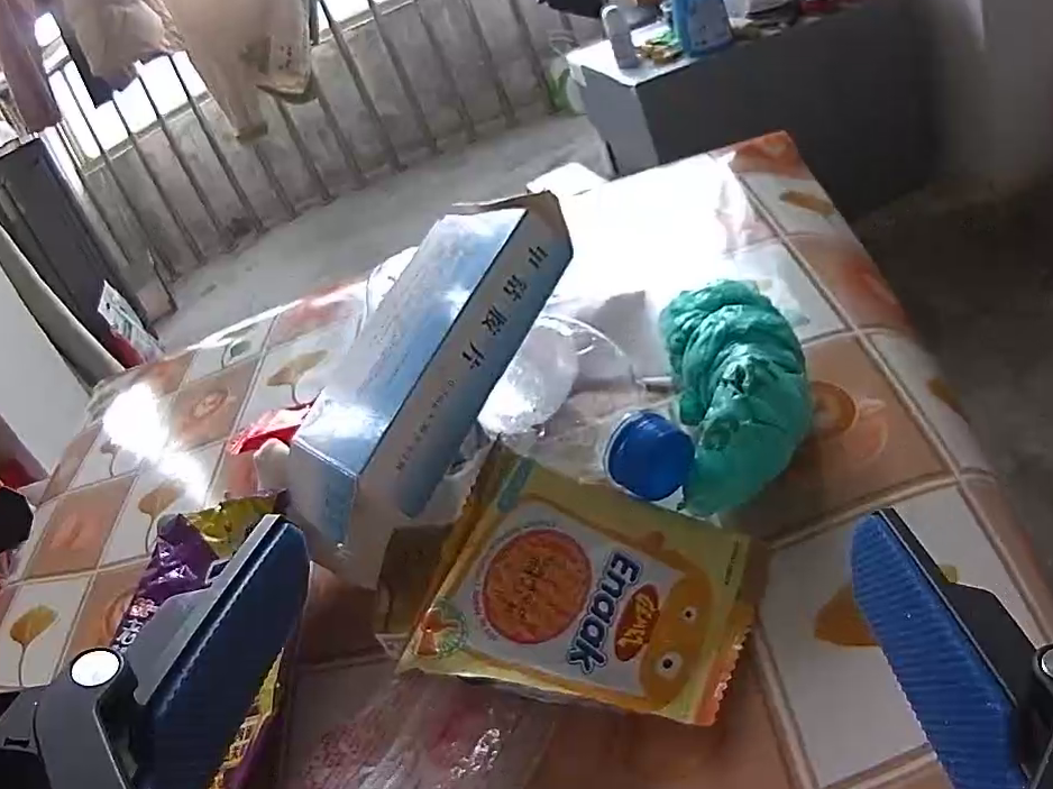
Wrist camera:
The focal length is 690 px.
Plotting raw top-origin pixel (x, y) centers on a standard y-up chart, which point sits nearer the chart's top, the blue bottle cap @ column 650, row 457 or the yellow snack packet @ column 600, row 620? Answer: The yellow snack packet.
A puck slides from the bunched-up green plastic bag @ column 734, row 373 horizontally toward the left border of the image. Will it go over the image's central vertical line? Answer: Yes.
